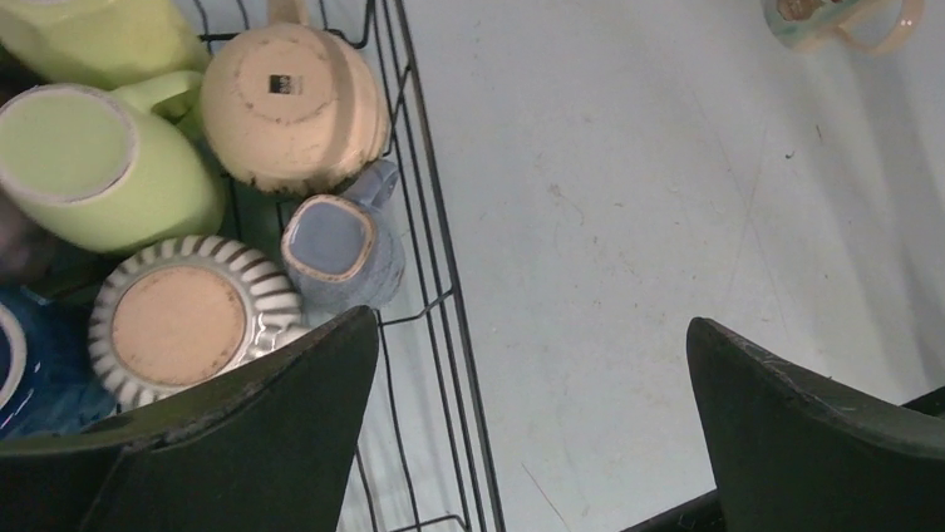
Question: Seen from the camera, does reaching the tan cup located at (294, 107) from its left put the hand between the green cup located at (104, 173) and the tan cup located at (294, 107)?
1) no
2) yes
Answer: 2

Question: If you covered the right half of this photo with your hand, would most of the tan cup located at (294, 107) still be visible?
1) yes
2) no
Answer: 1

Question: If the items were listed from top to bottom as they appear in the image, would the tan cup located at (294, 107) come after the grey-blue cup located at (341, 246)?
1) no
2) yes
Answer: 1

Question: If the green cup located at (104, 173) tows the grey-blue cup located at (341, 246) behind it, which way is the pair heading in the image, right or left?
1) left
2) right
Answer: 1

